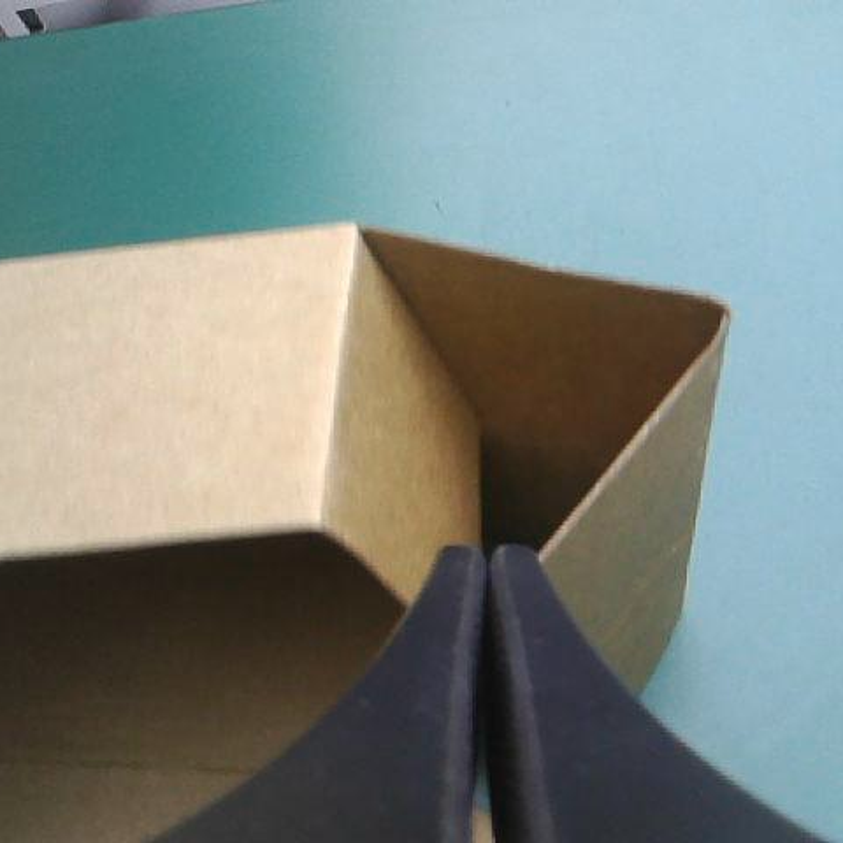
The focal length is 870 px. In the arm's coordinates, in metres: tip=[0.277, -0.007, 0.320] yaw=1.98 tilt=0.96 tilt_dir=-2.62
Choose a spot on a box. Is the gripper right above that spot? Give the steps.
Box: at (202, 455)
Spot straight below the gripper: (574, 828)
Gap right in the picture ≈ -0.073 m
Gap up in the picture ≈ 0.056 m
Picture right, in the arm's axes = (cos(yaw), sin(yaw)) = (cos(1.98), sin(1.98)) = (-0.398, 0.917)
Picture up, in the arm's axes = (-sin(yaw), cos(yaw)) = (-0.917, -0.398)
Move = gap right × picture right + gap up × picture up = -0.073 × (-0.398, 0.917) + 0.056 × (-0.917, -0.398) = (-0.022, -0.089) m
Goal = tip + move = (0.277, -0.007) + (-0.022, -0.089) = (0.255, -0.096) m
Distance to move = √((-0.022)² + (-0.089)²) = 0.092 m
Lined up (within 0.02 m)? 0.092 ≥ 0.02, so no
